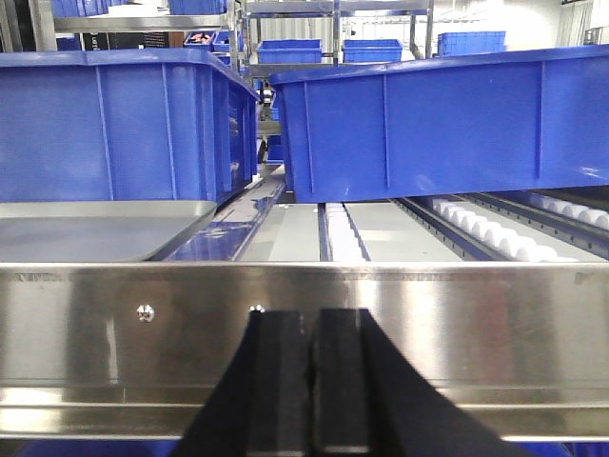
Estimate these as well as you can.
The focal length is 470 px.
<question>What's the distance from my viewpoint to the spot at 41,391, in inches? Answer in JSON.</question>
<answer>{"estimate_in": 9.5}</answer>
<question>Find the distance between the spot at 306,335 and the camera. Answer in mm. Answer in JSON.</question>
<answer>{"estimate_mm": 99}</answer>
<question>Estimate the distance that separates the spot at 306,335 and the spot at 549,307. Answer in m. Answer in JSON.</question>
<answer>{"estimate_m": 0.180}</answer>
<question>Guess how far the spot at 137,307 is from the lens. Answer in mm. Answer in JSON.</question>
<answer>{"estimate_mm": 236}</answer>
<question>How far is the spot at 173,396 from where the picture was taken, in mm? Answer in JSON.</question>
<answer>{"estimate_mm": 240}</answer>
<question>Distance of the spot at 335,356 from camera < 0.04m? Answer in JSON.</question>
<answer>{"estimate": false}</answer>
